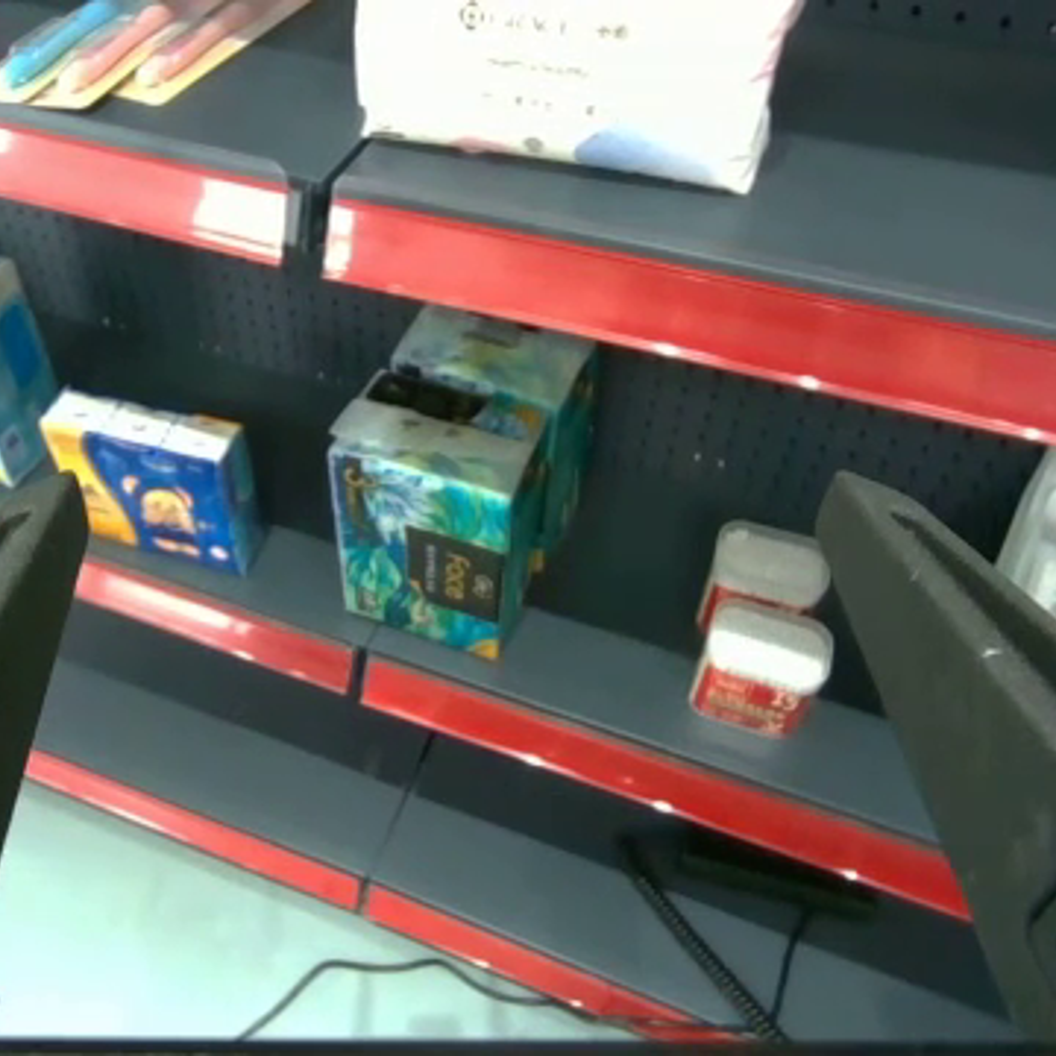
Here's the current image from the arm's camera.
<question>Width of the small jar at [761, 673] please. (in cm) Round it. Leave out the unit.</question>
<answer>8</answer>
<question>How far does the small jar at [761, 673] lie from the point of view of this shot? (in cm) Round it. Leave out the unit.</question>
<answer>66</answer>
